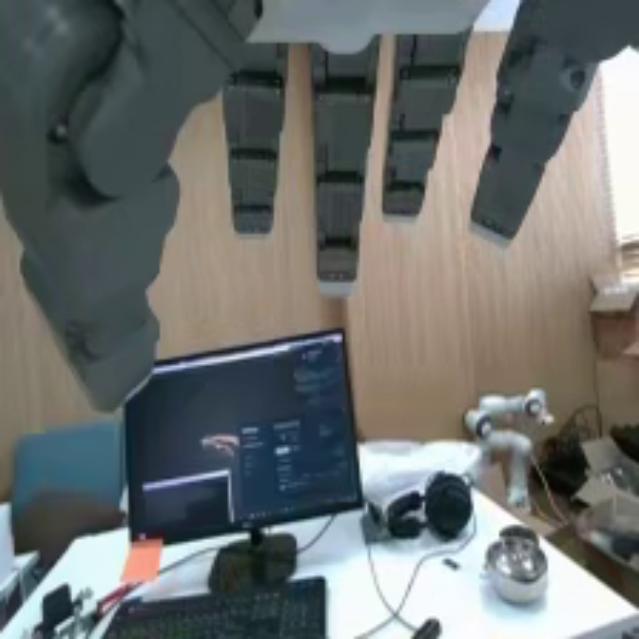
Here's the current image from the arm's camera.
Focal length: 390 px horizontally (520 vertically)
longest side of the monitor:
55 cm
